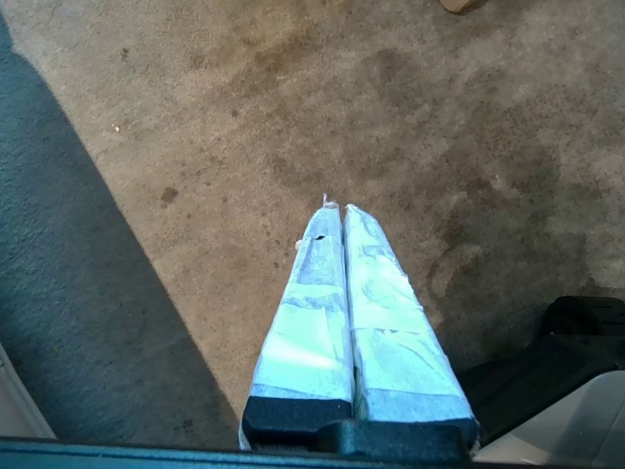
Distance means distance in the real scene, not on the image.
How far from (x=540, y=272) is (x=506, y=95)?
0.786 ft

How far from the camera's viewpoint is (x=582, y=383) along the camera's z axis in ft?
1.244

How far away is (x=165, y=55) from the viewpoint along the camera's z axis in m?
0.544

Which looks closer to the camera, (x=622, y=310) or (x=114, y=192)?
(x=622, y=310)

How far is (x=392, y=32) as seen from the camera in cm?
53.9

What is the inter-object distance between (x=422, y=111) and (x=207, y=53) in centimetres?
28.7

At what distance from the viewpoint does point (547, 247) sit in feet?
1.881

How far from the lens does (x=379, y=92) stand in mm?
549

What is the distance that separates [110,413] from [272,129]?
1.551ft

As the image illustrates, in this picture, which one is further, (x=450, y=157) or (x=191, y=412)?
(x=191, y=412)

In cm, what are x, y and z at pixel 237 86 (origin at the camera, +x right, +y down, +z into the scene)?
(-9.7, -19.2, 54.9)

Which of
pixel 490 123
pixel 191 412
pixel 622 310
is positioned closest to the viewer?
pixel 622 310

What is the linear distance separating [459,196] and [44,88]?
22.39 inches

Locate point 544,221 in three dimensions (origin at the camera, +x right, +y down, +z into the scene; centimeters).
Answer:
(30.9, -1.7, 56.9)

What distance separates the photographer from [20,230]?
0.574 metres

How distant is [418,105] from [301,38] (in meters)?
0.172

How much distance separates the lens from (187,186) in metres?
0.566

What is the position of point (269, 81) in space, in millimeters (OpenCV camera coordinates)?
(-56, -197, 548)

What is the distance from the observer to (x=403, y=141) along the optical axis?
557mm

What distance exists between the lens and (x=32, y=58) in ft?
1.788

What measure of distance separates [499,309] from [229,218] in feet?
1.280

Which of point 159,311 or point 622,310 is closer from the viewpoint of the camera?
point 622,310

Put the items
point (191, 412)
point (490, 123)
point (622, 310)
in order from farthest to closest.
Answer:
point (191, 412) → point (490, 123) → point (622, 310)
